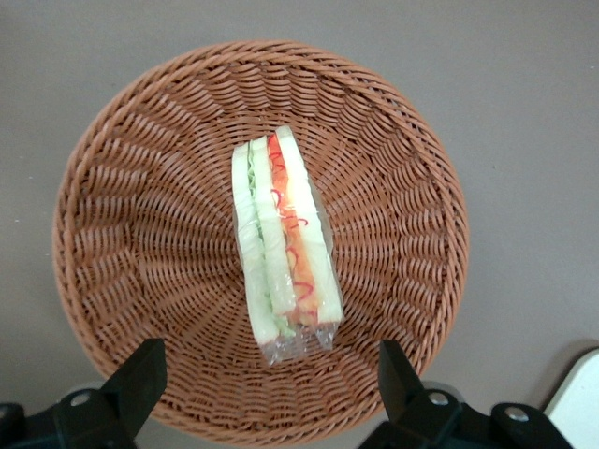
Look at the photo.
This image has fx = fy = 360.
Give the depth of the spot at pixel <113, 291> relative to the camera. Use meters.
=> Approx. 0.279 meters.
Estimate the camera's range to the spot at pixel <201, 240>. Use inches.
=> Approx. 11.5 inches.
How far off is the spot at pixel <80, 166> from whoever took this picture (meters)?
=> Approx. 0.241 meters.
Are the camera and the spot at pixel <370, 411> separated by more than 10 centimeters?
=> Yep.
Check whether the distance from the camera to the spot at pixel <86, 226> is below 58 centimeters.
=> Yep.
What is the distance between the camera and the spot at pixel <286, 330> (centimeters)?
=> Approx. 18.2 centimeters.
